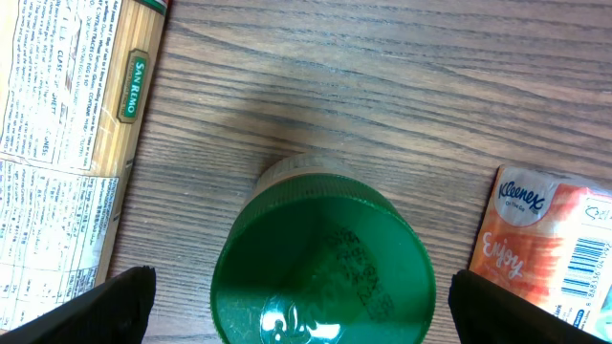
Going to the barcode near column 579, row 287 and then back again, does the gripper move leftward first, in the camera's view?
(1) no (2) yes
1
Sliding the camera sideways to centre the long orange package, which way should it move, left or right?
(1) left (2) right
2
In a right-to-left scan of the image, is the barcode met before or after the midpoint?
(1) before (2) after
1
